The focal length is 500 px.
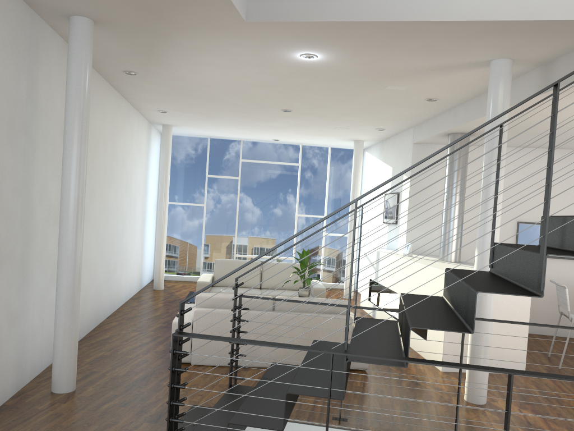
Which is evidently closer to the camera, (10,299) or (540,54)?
(10,299)

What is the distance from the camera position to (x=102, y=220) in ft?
16.3

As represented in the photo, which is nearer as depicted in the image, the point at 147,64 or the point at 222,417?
the point at 222,417

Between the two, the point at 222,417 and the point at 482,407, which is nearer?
the point at 222,417

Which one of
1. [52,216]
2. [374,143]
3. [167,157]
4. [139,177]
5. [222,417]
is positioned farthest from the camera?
[374,143]

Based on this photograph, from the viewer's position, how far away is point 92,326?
483cm

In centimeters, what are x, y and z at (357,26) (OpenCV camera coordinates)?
(42, -122, 299)

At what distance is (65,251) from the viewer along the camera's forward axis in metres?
3.17

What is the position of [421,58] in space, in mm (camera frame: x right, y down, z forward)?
(952, -1202, 3508)

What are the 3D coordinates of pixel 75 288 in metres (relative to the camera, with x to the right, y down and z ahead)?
(-1.37, 0.39, 3.21)

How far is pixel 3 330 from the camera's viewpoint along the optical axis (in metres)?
2.94

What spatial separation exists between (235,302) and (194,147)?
565 cm

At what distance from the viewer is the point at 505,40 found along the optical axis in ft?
10.1

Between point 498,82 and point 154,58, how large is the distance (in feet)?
8.44

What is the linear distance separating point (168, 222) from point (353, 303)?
3.36 metres

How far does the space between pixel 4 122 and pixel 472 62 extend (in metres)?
3.05

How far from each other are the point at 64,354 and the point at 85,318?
1.43 metres

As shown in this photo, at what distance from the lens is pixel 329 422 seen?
3.02 metres

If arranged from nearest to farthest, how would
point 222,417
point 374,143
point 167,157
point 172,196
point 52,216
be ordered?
point 222,417
point 52,216
point 167,157
point 374,143
point 172,196

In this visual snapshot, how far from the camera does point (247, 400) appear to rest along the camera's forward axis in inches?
95.4

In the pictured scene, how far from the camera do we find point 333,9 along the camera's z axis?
2943mm

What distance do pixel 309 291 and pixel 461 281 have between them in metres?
3.12

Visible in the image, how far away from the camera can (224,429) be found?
2466 millimetres
